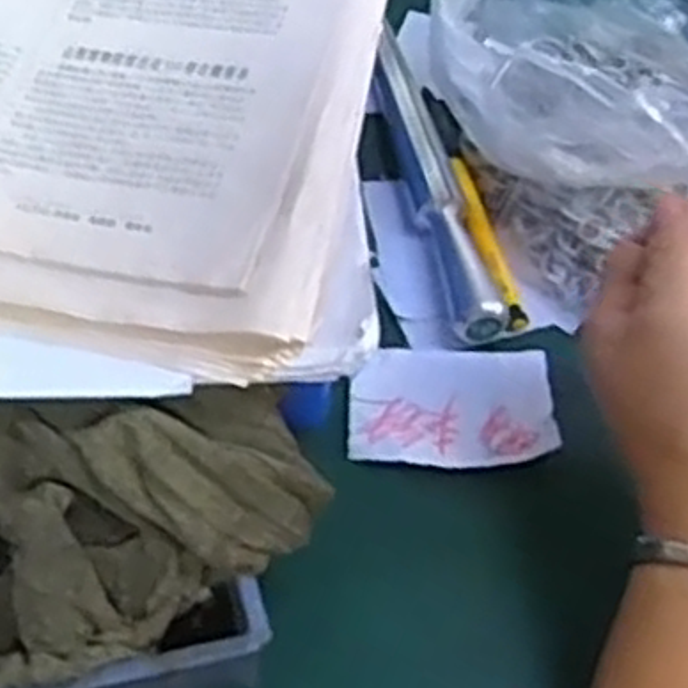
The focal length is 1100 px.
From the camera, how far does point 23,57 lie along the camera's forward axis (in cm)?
39.0

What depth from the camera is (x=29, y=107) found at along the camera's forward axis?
0.377 meters

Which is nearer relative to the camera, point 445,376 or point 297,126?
point 297,126

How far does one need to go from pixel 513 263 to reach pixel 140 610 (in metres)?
0.220

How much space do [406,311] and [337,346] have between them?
0.406ft

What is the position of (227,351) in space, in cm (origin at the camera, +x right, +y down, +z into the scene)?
(-3.5, 0.2, 33.0)

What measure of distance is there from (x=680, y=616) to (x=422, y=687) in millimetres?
97

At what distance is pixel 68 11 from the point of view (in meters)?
0.402

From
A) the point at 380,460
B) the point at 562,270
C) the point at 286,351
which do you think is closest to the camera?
the point at 286,351

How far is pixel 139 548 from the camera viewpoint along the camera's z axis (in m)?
0.337

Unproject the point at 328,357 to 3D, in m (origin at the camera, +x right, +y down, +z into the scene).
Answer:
(-0.005, 0.004, 0.336)

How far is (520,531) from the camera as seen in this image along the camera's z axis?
400 millimetres

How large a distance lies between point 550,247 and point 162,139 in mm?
178

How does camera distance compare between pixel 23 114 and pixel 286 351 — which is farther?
pixel 23 114

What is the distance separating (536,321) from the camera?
45.7 cm

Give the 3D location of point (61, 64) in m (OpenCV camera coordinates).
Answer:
(-0.103, -0.102, 0.388)

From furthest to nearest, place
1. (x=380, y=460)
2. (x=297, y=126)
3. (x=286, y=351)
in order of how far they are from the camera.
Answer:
(x=380, y=460) > (x=297, y=126) > (x=286, y=351)

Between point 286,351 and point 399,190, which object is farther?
point 399,190

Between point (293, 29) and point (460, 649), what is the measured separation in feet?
0.720

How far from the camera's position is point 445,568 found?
1.301 ft

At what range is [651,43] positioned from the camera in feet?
1.628

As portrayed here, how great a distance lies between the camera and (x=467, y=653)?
1.242 ft

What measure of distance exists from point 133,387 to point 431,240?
0.180 meters
